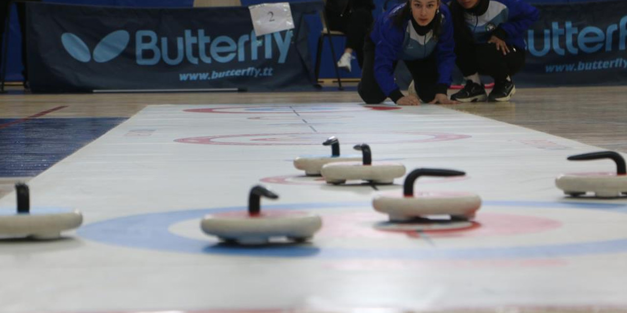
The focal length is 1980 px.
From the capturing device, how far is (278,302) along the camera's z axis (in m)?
2.43

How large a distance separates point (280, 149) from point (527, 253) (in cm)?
389

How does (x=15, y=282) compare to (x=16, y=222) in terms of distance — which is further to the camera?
(x=16, y=222)

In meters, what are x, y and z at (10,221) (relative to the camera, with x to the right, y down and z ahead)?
(-0.49, 0.11, 3.21)

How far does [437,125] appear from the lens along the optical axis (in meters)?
9.23

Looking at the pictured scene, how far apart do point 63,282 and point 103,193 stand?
1.91 m

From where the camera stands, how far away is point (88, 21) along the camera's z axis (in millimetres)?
18922

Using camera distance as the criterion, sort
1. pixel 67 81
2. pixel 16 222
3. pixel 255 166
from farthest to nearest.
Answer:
pixel 67 81 → pixel 255 166 → pixel 16 222

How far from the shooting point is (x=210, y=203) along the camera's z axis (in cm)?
423

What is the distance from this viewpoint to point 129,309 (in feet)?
7.79

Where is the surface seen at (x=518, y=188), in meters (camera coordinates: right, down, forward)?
(0.49, 0.07, 4.69)

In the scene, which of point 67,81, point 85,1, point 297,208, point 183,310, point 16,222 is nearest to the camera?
point 183,310

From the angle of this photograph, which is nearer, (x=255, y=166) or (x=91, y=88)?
(x=255, y=166)

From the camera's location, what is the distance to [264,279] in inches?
105

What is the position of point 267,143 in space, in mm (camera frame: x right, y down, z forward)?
(-174, -49, 7418)

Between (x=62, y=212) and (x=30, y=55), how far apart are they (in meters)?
15.8

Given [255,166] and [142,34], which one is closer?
[255,166]

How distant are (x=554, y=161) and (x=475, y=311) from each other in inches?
142

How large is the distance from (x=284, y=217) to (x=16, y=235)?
1.69ft

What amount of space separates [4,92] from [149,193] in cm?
1461

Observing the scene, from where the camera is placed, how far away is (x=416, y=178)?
11.5ft

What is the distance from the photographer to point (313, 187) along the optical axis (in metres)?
4.70

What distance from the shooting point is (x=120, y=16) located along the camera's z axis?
19.1 metres
